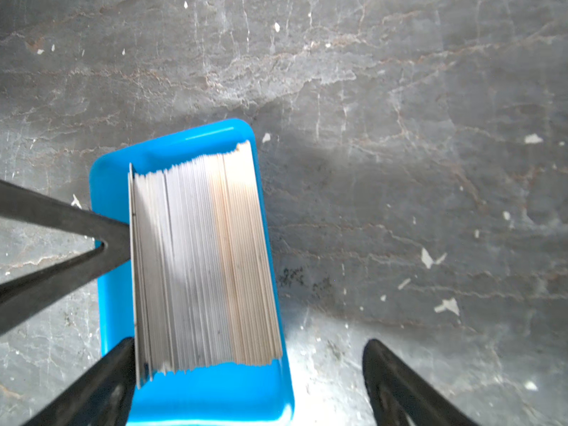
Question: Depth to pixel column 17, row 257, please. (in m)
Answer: 0.168 m from the camera.

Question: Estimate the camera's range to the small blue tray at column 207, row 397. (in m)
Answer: It's roughly 0.114 m from the lens.

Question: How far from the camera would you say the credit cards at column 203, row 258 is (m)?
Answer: 0.101 m or so.

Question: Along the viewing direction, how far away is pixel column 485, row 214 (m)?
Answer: The depth is 0.139 m.

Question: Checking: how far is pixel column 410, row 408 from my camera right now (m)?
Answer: Depth: 0.073 m.

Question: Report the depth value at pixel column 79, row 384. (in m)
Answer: About 0.062 m from the camera.

